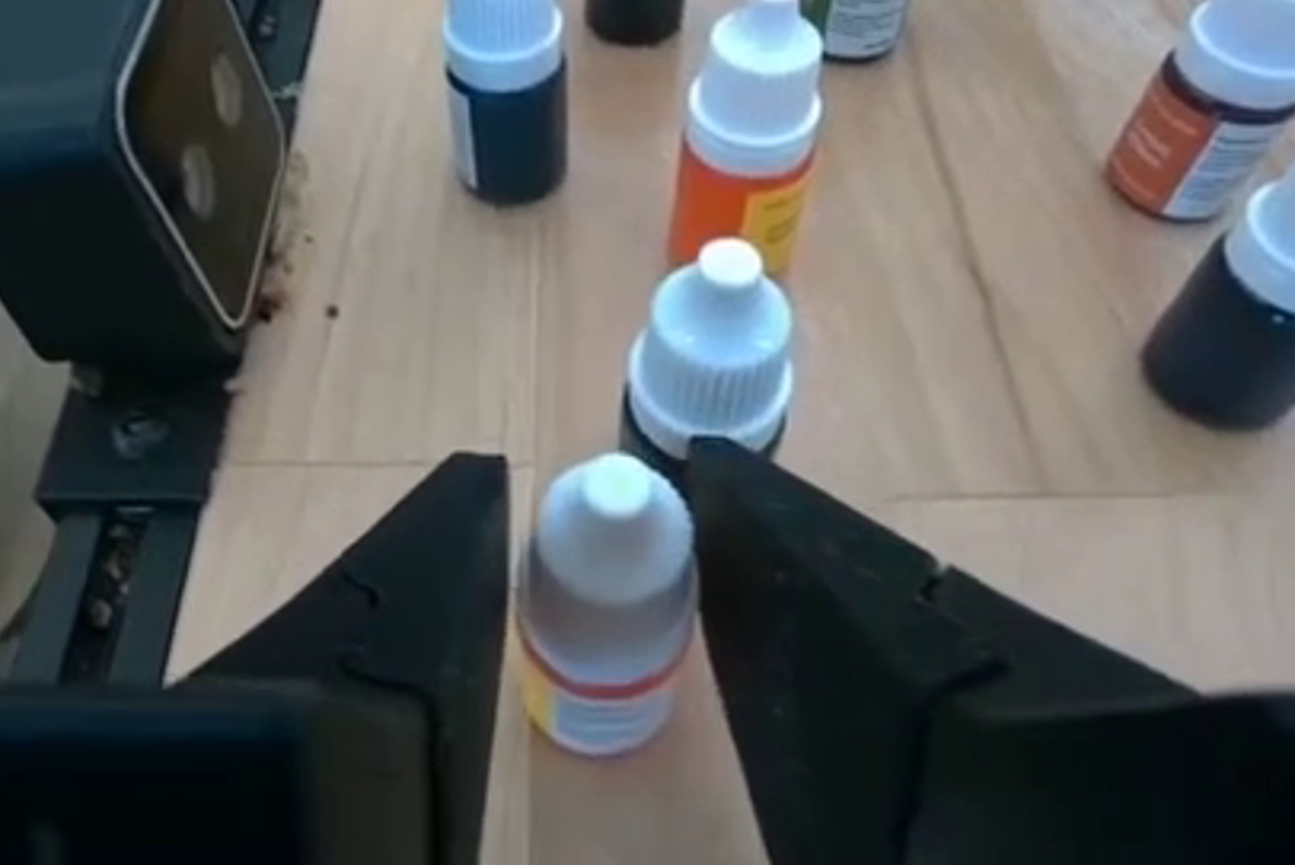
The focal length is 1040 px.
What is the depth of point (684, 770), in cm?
11.8
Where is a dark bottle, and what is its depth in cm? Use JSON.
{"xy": [1293, 288], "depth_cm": 12.1}
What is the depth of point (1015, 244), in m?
0.162
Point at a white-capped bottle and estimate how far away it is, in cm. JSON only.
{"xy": [1242, 71], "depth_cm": 14.2}
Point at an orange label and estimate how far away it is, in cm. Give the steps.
Position in the image: (725, 209)
Opposite edges: (673, 200), (799, 219)
Size in pixels = sqrt((799 - 673)^2 + (219 - 200)^2) = 127 px
Physical size: about 1.8 cm
Depth = focal length * physical size / size in pixels = 1040 * 1.8 / 127 = 14.7 cm
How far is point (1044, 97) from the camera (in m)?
0.183
